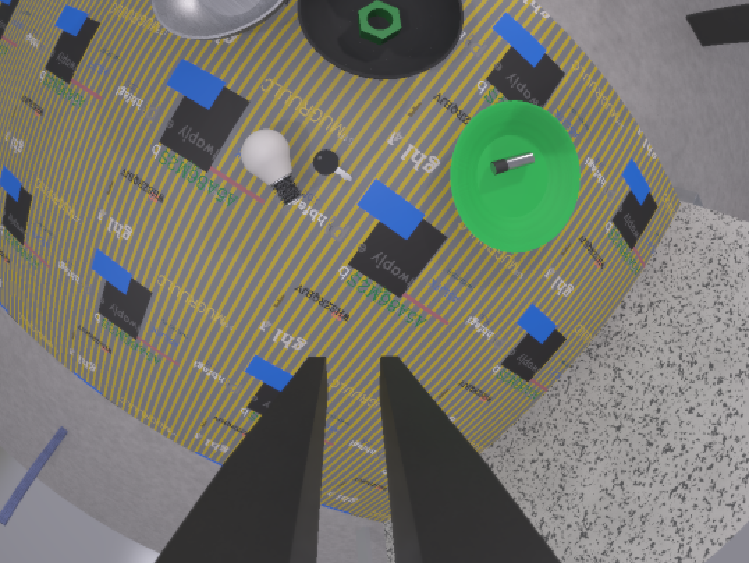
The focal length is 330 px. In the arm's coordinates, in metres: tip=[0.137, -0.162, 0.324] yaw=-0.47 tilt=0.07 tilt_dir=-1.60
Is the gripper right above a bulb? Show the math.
Bulb: pixel (272, 163)
Spot straight below the gripper: (345, 229)
Error right in the picture ~ -0.065 m
Error up in the picture ~ 0.071 m
Picture right, in the arm's axes = (cos(yaw), sin(yaw)) = (cos(-0.47), sin(-0.47)) = (0.892, -0.453)
Picture up, in the arm's axes = (-sin(yaw), cos(yaw)) = (0.453, 0.892)
Move = error right * picture right + error up * picture up = -0.065 * (0.892, -0.453) + 0.071 * (0.453, 0.892) = (-0.026, 0.093) m
Goal = tip + move = (0.137, -0.162) + (-0.026, 0.093) = (0.111, -0.069) m
Length of the move = sqrt((-0.026)**2 + 0.093**2) = 0.097 m
Lined up (within 0.02 m)? 0.097 >= 0.02, so no
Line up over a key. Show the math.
Key: pixel (329, 163)
Spot straight below the gripper: (345, 229)
Error right in the picture ~ -0.016 m
Error up in the picture ~ 0.068 m
Picture right, in the arm's axes = (cos(yaw), sin(yaw)) = (cos(-0.47), sin(-0.47)) = (0.892, -0.453)
Picture up, in the arm's axes = (-sin(yaw), cos(yaw)) = (0.453, 0.892)
Move = error right * picture right + error up * picture up = -0.016 * (0.892, -0.453) + 0.068 * (0.453, 0.892) = (0.017, 0.068) m
Goal = tip + move = (0.137, -0.162) + (0.017, 0.068) = (0.154, -0.094) m
Length of the move = sqrt(0.017**2 + 0.068**2) = 0.070 m
Lined up already (within 0.02 m)? 0.070 >= 0.02, so no
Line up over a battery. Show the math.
Battery: pixel (511, 162)
Spot straight below the gripper: (345, 229)
Error right in the picture ~ 0.173 m
Error up in the picture ~ 0.078 m
Picture right, in the arm's axes = (cos(yaw), sin(yaw)) = (cos(-0.47), sin(-0.47)) = (0.892, -0.453)
Picture up, in the arm's axes = (-sin(yaw), cos(yaw)) = (0.453, 0.892)
Move = error right * picture right + error up * picture up = 0.173 * (0.892, -0.453) + 0.078 * (0.453, 0.892) = (0.190, -0.009) m
Goal = tip + move = (0.137, -0.162) + (0.190, -0.009) = (0.327, -0.171) m
Length of the move = sqrt(0.190**2 + (-0.009)**2) = 0.190 m
Lined up already (within 0.02 m)? 0.190 >= 0.02, so no
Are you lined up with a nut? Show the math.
Nut: pixel (383, 13)
Spot straight below the gripper: (345, 229)
Error right in the picture ~ 0.037 m
Error up in the picture ~ 0.227 m
Picture right, in the arm's axes = (cos(yaw), sin(yaw)) = (cos(-0.47), sin(-0.47)) = (0.892, -0.453)
Picture up, in the arm's axes = (-sin(yaw), cos(yaw)) = (0.453, 0.892)
Move = error right * picture right + error up * picture up = 0.037 * (0.892, -0.453) + 0.227 * (0.453, 0.892) = (0.136, 0.186) m
Goal = tip + move = (0.137, -0.162) + (0.136, 0.186) = (0.273, 0.024) m
Length of the move = sqrt(0.136**2 + 0.186**2) = 0.230 m
Lined up (within 0.02 m)? 0.230 >= 0.02, so no
